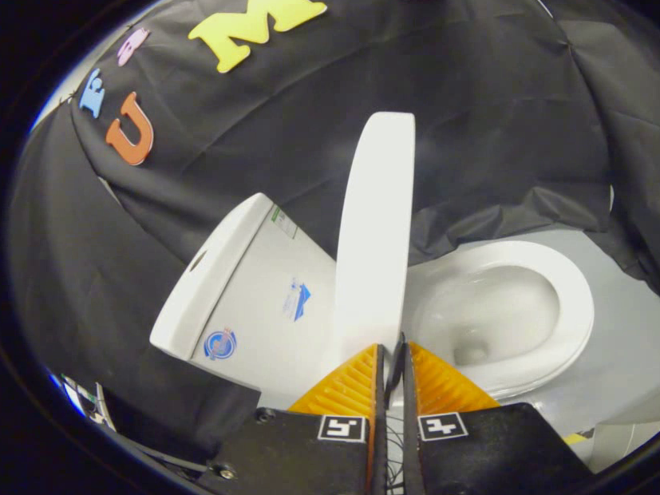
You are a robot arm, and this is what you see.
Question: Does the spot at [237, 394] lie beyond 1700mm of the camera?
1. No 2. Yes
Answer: 1.

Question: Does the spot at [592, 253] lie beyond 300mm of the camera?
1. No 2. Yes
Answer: 2.

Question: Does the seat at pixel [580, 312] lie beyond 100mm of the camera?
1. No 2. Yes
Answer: 2.

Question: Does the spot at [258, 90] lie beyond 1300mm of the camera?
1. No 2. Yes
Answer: 1.

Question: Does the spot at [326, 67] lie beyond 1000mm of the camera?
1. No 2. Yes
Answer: 1.

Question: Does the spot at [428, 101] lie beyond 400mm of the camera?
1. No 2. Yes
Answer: 2.

